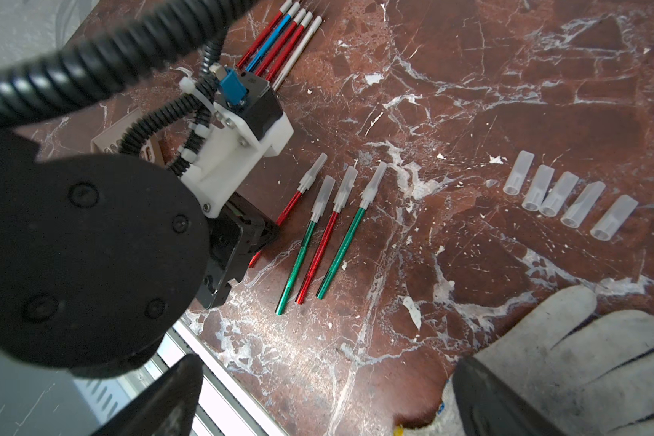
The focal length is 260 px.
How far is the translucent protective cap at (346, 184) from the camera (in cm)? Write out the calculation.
Physical span ≈ 4.8 cm
Edge pixels: (335, 212), (353, 167)
Apparent span = √((353 − 335)² + (212 − 167)²) = 48 px
Distance from the camera = focal length × physical span / apparent span = 260 × 4.8 / 48 = 26.0 cm
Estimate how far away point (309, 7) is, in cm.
35.0
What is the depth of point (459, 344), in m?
0.220
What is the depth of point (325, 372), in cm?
23.9
